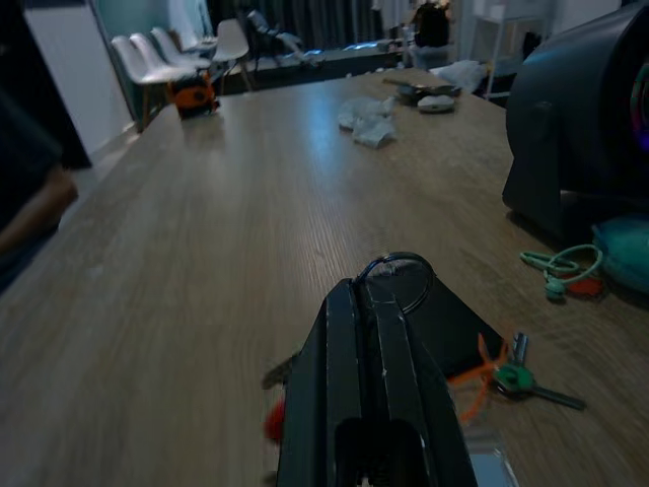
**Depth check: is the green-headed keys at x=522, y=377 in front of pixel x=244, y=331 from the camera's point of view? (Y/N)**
Y

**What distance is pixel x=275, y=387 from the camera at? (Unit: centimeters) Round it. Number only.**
25

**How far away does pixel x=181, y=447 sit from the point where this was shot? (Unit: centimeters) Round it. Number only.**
22

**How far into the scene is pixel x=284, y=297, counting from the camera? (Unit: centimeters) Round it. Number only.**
32

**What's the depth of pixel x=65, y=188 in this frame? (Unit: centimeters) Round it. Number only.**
82

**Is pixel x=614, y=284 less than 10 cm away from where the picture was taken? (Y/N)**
N

